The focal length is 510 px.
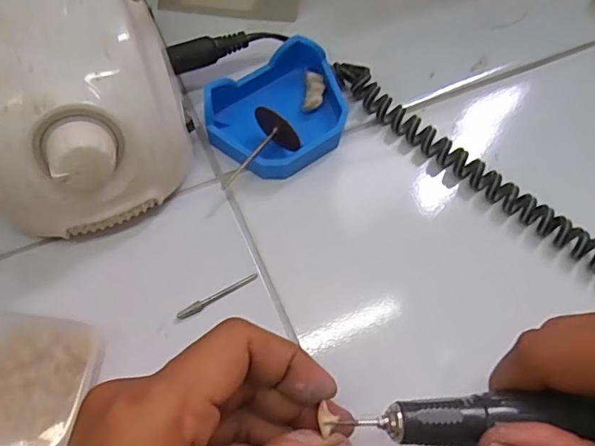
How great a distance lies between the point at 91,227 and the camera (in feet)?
0.810

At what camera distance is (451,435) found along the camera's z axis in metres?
0.196

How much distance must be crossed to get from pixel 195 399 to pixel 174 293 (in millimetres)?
93

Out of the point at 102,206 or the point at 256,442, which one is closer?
the point at 256,442

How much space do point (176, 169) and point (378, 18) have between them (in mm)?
219

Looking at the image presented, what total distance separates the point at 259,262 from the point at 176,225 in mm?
49

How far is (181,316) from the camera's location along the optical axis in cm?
24.6

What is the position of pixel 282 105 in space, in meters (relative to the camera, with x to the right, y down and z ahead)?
(-0.009, -0.070, 0.300)

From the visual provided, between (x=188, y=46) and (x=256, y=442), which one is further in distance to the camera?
(x=188, y=46)

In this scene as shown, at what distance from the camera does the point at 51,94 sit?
0.207 meters

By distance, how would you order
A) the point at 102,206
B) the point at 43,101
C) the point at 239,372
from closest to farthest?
the point at 239,372 < the point at 43,101 < the point at 102,206

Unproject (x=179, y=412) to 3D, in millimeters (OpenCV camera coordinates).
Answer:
(-38, 60, 161)

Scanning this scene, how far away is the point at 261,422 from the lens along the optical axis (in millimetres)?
211

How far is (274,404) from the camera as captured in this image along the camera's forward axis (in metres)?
0.204

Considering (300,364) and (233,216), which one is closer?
(300,364)

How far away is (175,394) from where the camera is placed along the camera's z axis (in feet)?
0.536

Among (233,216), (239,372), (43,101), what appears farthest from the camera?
(233,216)

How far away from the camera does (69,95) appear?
210mm

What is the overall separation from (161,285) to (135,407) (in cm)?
10.1

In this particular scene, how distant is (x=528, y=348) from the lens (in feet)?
0.669

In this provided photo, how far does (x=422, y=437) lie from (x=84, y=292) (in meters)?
0.170

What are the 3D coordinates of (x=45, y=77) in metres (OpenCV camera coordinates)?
(-0.106, -0.061, 0.209)

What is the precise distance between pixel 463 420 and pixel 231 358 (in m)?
0.092
